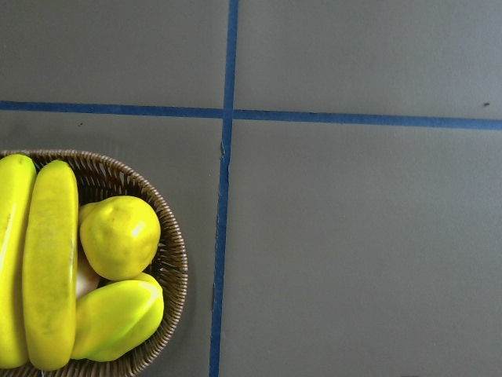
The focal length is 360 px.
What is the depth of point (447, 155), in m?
0.360
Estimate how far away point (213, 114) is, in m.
0.377
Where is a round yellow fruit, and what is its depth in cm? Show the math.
Pixel: (121, 225)
Endpoints: (107, 199), (136, 274)
Size in the image = sqrt((136 - 107)**2 + (274 - 199)**2) = 80 px
Physical size ~ 7.1 cm
Distance from the camera = focal length * physical size / size in the image = 360 * 7.1 / 80 = 31.9 cm
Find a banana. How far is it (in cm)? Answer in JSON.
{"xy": [49, 261], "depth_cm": 28.8}
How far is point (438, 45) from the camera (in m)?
0.361
